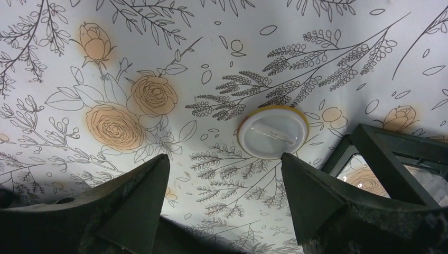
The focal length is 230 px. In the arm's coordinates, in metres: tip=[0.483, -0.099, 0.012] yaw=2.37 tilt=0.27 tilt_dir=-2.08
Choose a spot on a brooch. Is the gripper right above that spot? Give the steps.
Brooch: pixel (272, 132)
Going straight down, the gripper lands at: (225, 150)
Error right in the image ≈ 0.029 m
Error up in the image ≈ 0.019 m
Image right, in the arm's axes = (cos(yaw), sin(yaw)) = (cos(2.37), sin(2.37)) = (-0.717, 0.697)
Image up, in the arm's axes = (-sin(yaw), cos(yaw)) = (-0.697, -0.717)
Move = error right * image right + error up * image up = 0.029 * (-0.717, 0.697) + 0.019 * (-0.697, -0.717) = (-0.034, 0.007) m
Target = tip + move = (0.483, -0.099) + (-0.034, 0.007) = (0.449, -0.092) m
Length of the move = sqrt((-0.034)^2 + 0.007^2) = 0.035 m
Lined up (within 0.02 m)? 0.035 >= 0.02, so no
